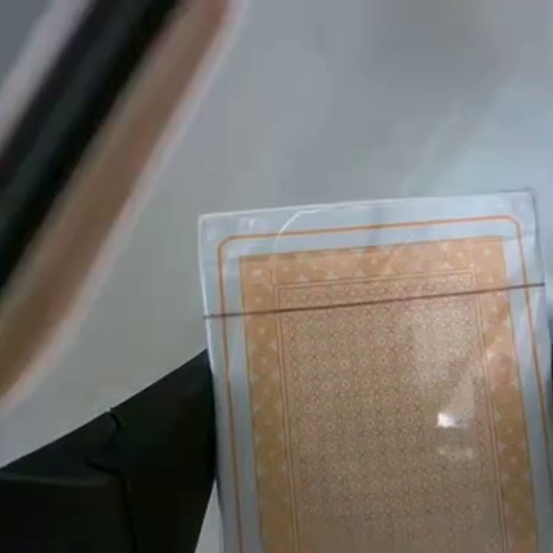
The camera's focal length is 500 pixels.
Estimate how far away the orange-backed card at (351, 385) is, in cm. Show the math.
Actual size ≈ 6.1 cm
Edges: (216, 397), (550, 369)
Apparent size = sqrt((550 - 216)^2 + (397 - 369)^2) = 335 px
Distance from the camera = focal length * actual size / apparent size = 500 * 6.1 / 335 = 9.1 cm
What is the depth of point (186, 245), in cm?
18.2
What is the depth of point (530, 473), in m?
0.09
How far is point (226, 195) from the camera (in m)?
0.18
